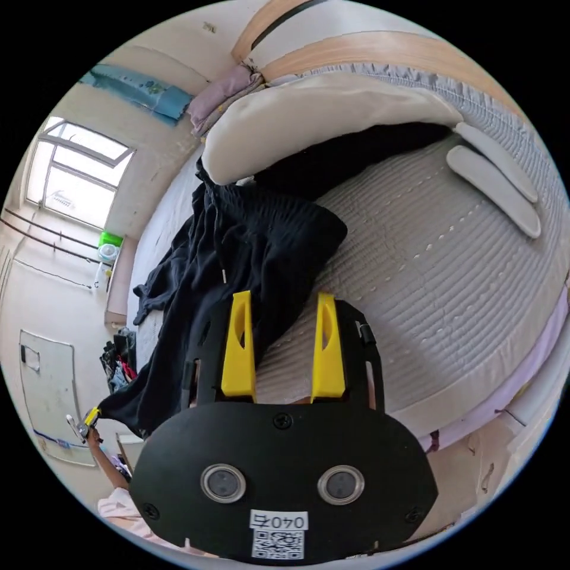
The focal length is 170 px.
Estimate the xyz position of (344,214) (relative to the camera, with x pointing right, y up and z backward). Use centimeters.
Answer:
(7.5, 10.1, -19.4)

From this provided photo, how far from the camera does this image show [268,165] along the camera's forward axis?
0.154 m

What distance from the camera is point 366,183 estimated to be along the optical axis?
0.598 feet

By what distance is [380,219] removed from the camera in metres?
0.165

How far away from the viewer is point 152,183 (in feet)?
4.420

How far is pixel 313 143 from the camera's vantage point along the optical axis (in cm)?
14.0

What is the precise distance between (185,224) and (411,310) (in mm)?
604

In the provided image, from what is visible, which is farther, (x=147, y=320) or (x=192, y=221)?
(x=147, y=320)

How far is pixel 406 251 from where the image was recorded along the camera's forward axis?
14.3cm

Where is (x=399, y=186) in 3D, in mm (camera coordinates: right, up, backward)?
(143, 132, -155)

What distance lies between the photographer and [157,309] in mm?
521

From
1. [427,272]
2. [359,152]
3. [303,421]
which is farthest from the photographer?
[359,152]

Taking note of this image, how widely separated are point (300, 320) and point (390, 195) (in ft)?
0.638

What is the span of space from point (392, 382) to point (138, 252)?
8.101ft

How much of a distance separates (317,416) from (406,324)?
0.450ft

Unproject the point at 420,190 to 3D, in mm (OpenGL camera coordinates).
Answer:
(163, 122, -139)

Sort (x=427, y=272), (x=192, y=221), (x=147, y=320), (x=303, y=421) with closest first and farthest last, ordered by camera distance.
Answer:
(x=303, y=421) → (x=427, y=272) → (x=192, y=221) → (x=147, y=320)

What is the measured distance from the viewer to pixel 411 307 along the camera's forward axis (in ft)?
0.435

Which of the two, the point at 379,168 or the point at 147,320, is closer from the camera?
the point at 379,168

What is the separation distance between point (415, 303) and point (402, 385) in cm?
8.1

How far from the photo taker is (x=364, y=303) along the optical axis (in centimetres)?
16.0

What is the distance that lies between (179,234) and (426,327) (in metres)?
0.664

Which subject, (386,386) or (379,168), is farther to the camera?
(379,168)
